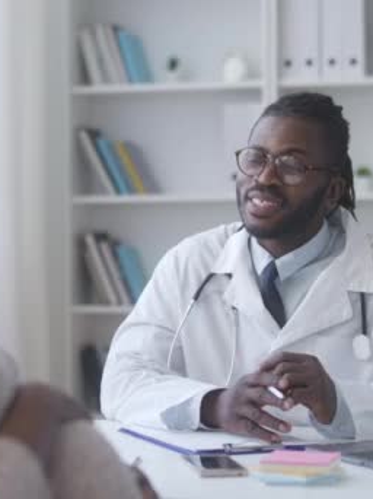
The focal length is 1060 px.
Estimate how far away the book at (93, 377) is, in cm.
387.1
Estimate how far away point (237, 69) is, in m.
3.750
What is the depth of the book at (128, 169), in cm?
383.0
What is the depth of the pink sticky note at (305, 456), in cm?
135.4
